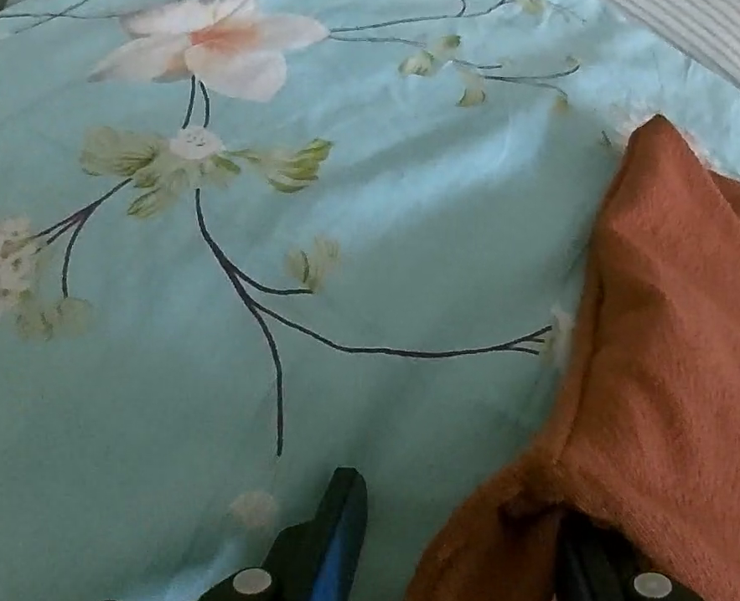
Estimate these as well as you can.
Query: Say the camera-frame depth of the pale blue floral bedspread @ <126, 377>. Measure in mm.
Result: 110 mm
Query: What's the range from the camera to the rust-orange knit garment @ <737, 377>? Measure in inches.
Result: 5.6 in
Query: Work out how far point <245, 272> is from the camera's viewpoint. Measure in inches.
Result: 5.3 in
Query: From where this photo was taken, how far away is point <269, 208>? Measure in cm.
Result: 15.2 cm
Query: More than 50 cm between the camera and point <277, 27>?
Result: no
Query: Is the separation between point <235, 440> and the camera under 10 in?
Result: yes
